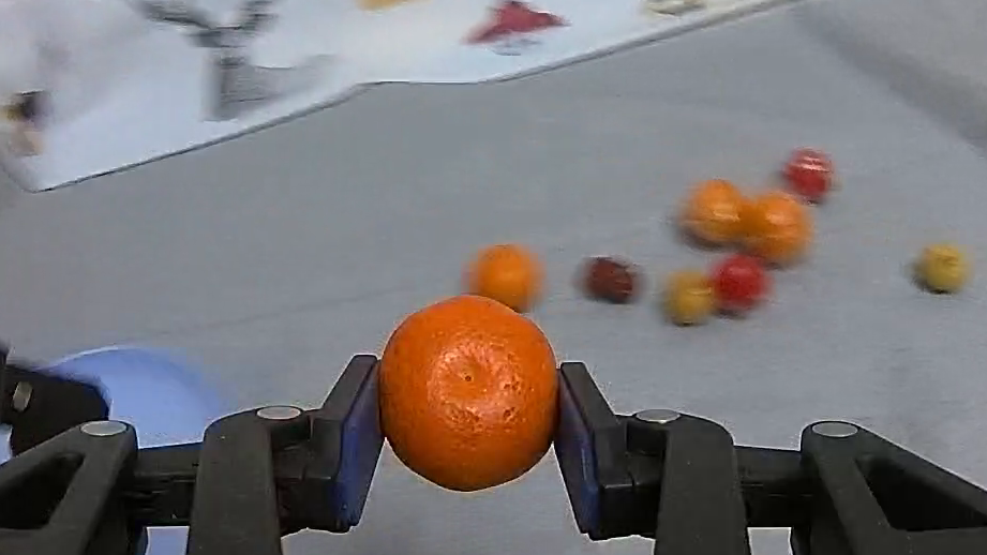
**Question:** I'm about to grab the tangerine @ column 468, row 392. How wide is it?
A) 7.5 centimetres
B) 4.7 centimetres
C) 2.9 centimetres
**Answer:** C

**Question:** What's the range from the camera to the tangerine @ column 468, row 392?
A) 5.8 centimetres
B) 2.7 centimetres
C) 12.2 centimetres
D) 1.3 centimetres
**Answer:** C

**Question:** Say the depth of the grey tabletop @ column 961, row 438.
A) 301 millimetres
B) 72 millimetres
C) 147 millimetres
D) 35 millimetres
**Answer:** A

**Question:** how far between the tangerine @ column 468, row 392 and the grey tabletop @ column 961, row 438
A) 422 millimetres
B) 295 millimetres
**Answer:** B

